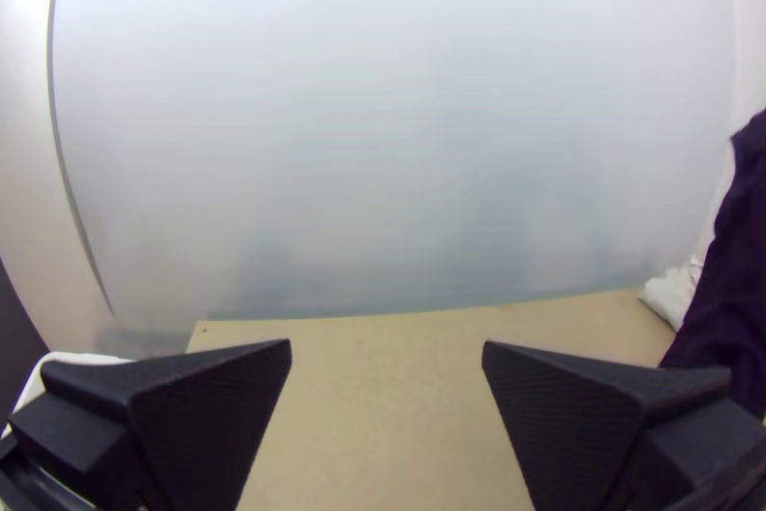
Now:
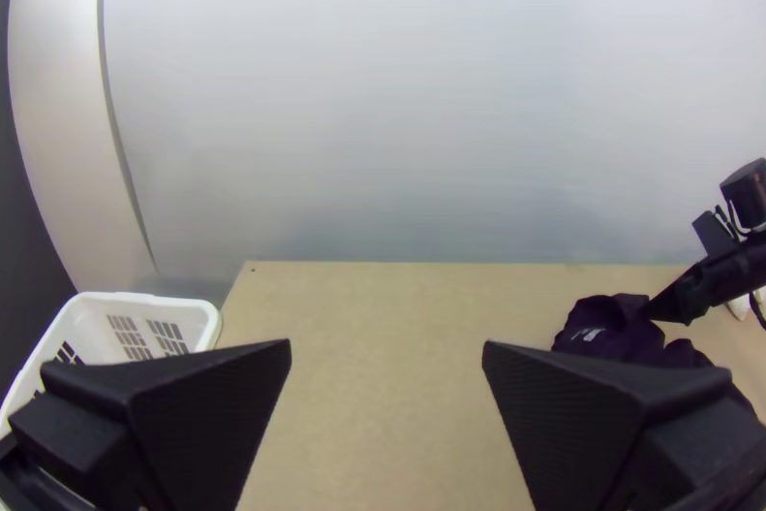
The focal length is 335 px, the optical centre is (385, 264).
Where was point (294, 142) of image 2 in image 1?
[236, 207]
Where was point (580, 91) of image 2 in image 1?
[510, 136]
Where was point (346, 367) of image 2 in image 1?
[296, 424]
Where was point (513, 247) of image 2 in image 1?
[452, 289]
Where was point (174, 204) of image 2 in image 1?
[130, 265]
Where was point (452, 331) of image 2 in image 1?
[390, 383]
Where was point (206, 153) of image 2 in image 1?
[156, 218]
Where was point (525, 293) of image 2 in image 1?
[460, 339]
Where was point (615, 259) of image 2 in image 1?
[556, 288]
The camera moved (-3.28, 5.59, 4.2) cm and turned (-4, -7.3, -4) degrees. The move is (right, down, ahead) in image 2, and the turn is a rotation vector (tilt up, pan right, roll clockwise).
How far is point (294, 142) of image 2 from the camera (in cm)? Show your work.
Match in image 1: (236, 207)
Lens distortion: too large to triangulate
Depth by eye ≈ 56.9 cm
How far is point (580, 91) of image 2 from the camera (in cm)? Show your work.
Match in image 1: (510, 136)
Lens distortion: too large to triangulate
Depth by eye ≈ 48.1 cm
